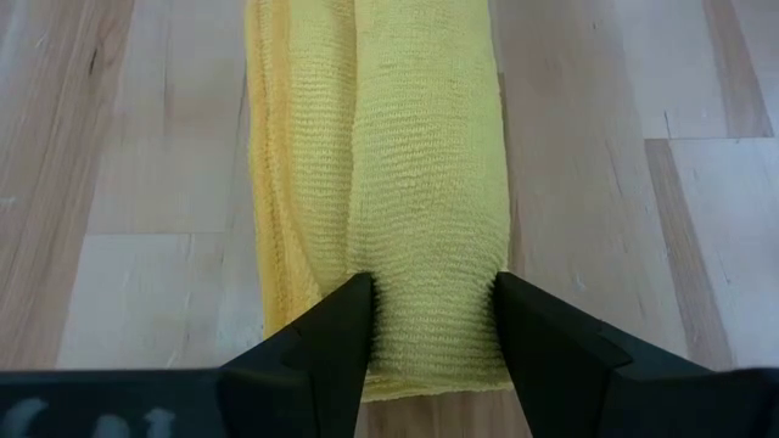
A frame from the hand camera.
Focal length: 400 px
Input: From the tips of the fingers, how far is it to the bright yellow microfiber towel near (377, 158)? Use millimeters. Just the number.
Output: 39
